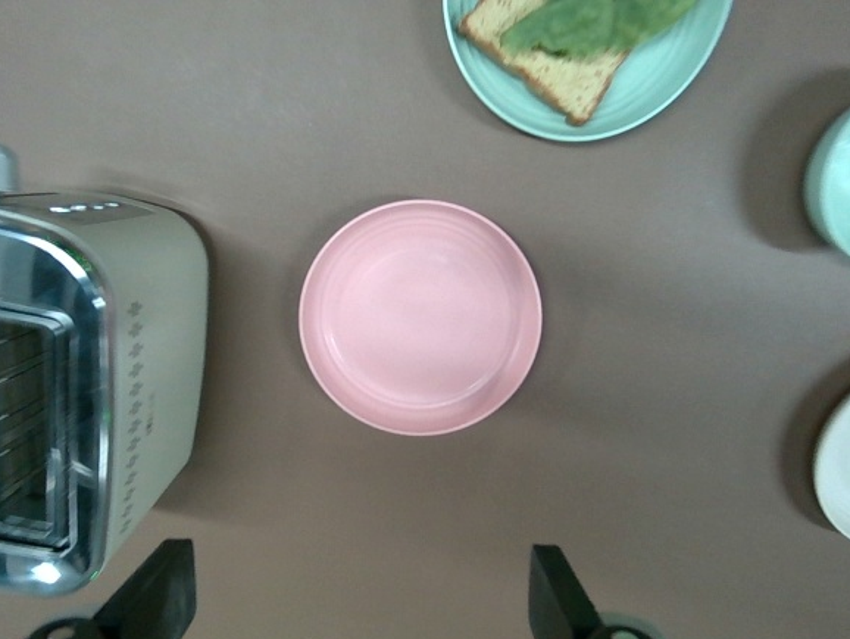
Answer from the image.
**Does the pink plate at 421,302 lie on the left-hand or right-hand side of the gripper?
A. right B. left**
A.

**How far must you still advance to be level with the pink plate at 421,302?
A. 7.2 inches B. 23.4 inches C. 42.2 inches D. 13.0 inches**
D.

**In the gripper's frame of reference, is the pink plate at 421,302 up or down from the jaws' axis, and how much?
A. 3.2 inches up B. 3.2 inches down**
A.

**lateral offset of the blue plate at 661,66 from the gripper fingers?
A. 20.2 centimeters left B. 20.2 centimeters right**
B.

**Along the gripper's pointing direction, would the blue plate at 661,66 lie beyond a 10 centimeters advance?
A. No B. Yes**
B.

